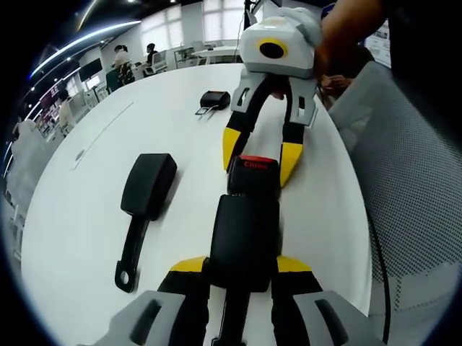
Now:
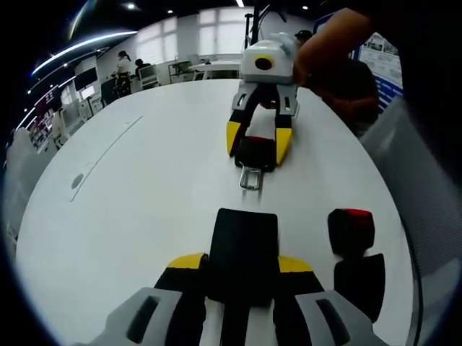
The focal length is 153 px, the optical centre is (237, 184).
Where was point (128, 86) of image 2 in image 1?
[132, 74]
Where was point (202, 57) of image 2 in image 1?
[207, 43]
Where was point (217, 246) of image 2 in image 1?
[135, 166]
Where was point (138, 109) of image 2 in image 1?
[133, 95]
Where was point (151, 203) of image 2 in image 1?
[122, 155]
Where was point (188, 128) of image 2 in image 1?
[162, 106]
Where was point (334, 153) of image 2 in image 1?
[282, 115]
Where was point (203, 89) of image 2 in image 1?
[189, 74]
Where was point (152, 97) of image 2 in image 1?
[147, 84]
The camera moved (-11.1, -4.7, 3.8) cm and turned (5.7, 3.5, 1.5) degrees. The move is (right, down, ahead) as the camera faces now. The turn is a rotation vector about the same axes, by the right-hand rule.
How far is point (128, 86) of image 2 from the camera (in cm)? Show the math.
In image 1: (132, 74)
Lens distortion: too large to triangulate
Depth ≈ 191.3 cm
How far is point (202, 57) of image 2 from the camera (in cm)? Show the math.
In image 1: (207, 43)
Lens distortion: too large to triangulate
Depth ≈ 307.0 cm
